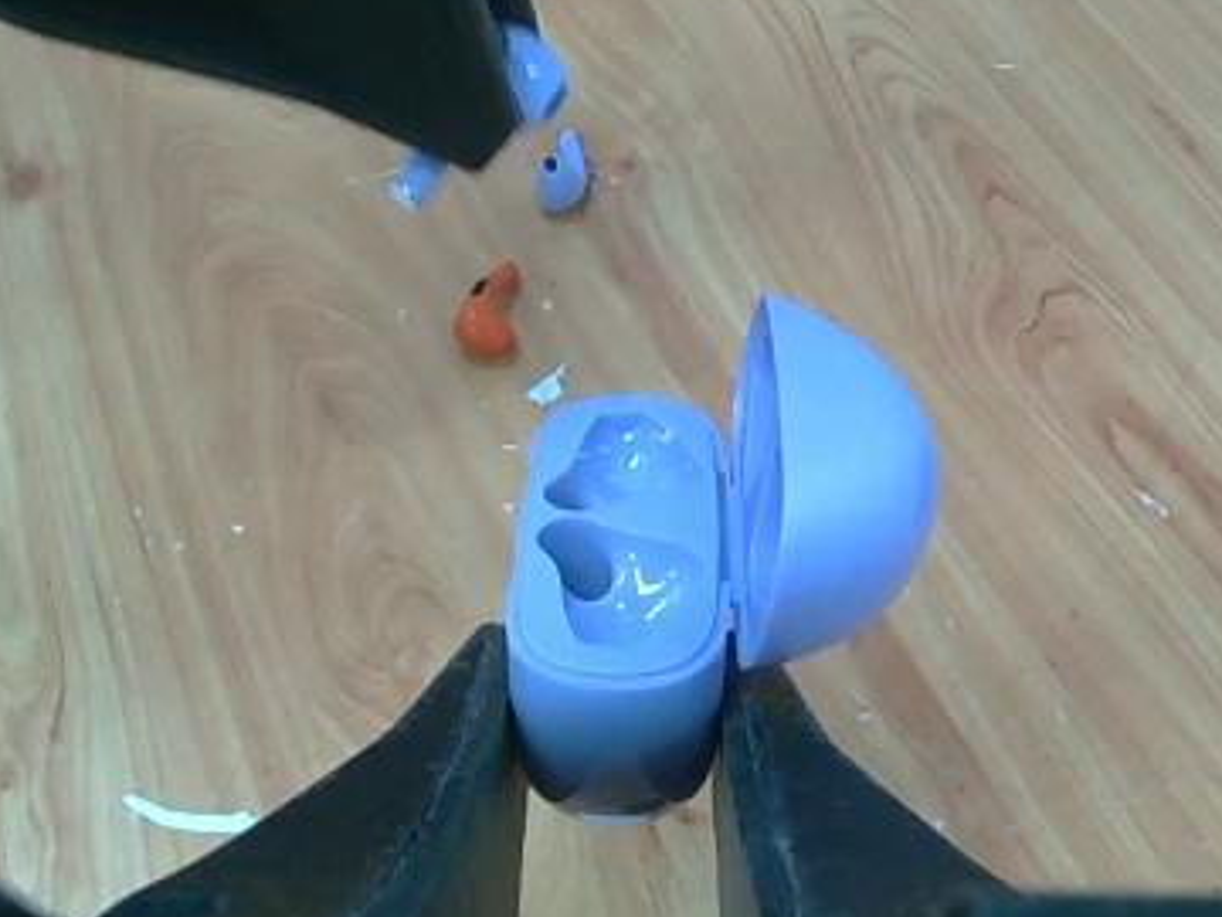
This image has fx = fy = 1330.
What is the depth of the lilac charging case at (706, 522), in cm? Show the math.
Actual size ≈ 4.6 cm
Endpoints: (513, 710), (879, 356)
Apparent size = √((879 − 513)² + (710 − 356)²) = 509 px
Distance = focal length × actual size ÷ apparent size = 1330 × 4.6 ÷ 509 = 12.0 cm
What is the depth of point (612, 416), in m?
0.141
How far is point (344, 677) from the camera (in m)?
0.306
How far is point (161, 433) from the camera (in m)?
0.340
